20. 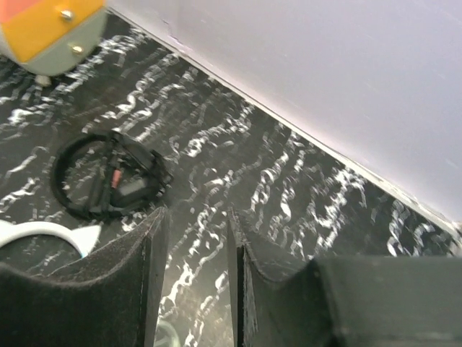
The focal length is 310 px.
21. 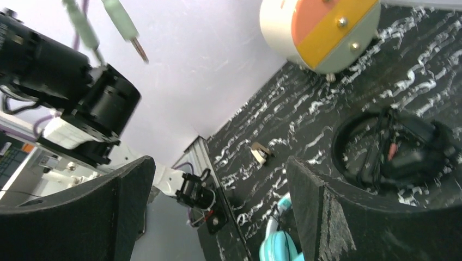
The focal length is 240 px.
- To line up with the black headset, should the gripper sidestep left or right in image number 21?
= right
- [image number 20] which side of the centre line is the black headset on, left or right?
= left
